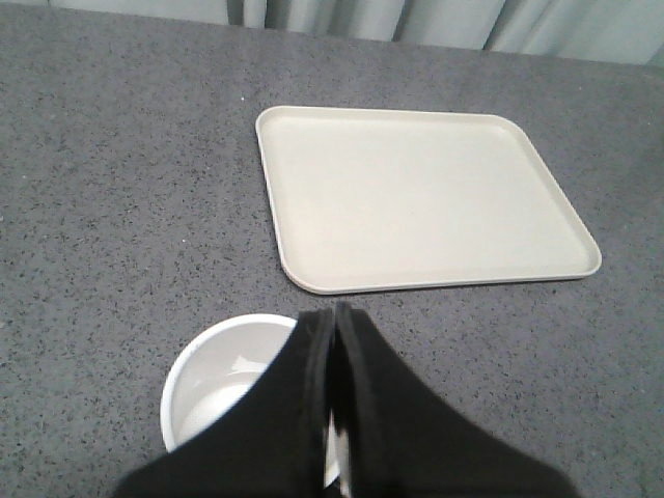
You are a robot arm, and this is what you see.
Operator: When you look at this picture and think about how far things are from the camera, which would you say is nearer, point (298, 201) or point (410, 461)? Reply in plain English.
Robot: In the depth comparison of point (298, 201) and point (410, 461), the closer one is point (410, 461).
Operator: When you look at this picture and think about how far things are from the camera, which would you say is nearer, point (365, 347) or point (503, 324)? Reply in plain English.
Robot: In the depth comparison of point (365, 347) and point (503, 324), the closer one is point (365, 347).
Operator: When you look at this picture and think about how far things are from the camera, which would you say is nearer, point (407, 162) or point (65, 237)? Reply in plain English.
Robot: In the depth comparison of point (407, 162) and point (65, 237), the closer one is point (65, 237).
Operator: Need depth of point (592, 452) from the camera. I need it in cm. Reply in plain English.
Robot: The z-distance from the camera to point (592, 452) is 36.2 centimeters.
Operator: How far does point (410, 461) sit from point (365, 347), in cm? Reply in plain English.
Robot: Between point (365, 347) and point (410, 461), the distance is 3.6 centimeters.
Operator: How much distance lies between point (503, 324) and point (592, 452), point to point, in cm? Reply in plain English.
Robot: Taking depth into account, point (503, 324) and point (592, 452) are 10.6 centimeters apart.
